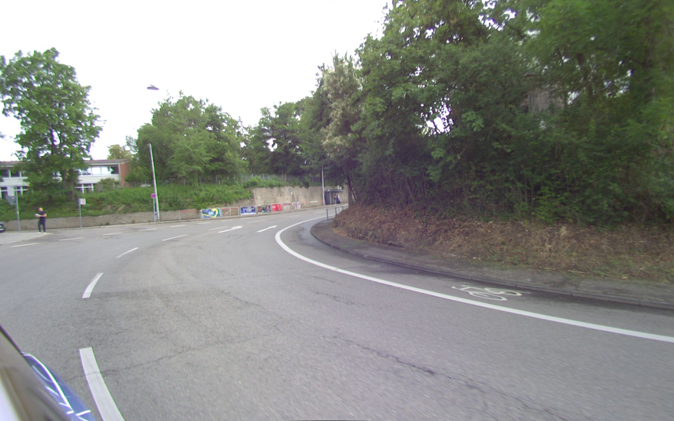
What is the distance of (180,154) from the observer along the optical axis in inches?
1578

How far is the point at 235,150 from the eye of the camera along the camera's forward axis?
45.4m

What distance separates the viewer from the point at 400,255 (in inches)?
422

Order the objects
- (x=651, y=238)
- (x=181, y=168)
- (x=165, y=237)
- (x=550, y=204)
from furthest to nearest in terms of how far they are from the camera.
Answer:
(x=181, y=168) → (x=165, y=237) → (x=550, y=204) → (x=651, y=238)

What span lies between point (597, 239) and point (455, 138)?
4540 mm

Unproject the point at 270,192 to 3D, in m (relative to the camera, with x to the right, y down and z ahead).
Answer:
(-8.43, -2.27, 48.37)

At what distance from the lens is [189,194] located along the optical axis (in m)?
41.5

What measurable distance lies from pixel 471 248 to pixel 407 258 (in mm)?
1868

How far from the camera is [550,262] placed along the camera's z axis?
8.43 m

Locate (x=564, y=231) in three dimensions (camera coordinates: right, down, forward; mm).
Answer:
(6078, 561, 9157)

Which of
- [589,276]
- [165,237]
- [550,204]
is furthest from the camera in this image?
[165,237]

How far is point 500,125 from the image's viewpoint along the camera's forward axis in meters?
9.81

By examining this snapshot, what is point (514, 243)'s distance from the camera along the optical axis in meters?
9.44

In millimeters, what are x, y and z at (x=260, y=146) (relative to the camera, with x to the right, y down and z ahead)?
(-10738, -9292, 53195)

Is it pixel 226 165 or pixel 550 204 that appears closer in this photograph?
pixel 550 204

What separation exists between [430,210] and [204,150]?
34484mm

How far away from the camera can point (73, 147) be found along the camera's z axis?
37.4 m

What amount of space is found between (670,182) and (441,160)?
5523 mm

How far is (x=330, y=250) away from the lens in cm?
1288

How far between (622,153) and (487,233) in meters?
3.70

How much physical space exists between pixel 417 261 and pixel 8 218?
46906 mm

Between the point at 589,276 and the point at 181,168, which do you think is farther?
the point at 181,168

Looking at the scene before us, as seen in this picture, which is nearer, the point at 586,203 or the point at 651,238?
the point at 651,238
